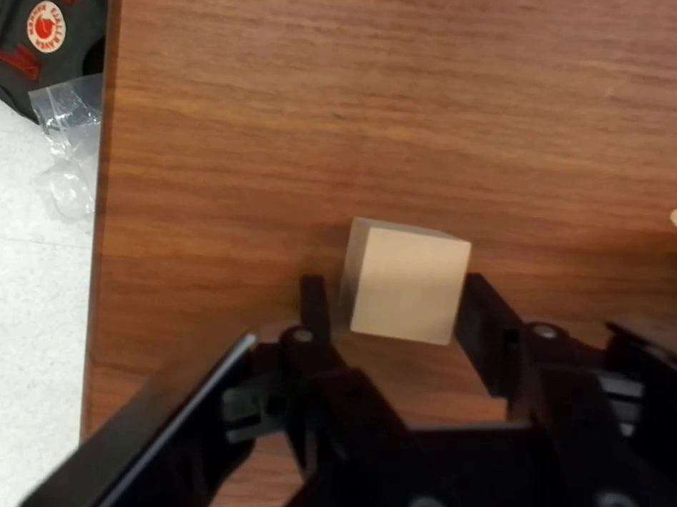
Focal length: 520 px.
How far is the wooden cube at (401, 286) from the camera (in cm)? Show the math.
Physical span: about 3.3 cm
Opposite edges: (392, 338), (413, 226)
Span in the image = sqrt((413 - 392)^2 + (338 - 226)^2) = 114 px
Distance = focal length * physical span / span in the image = 520 * 3.3 / 114 = 15.1 cm
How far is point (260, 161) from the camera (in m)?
0.17
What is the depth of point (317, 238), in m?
0.17
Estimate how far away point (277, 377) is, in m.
0.12
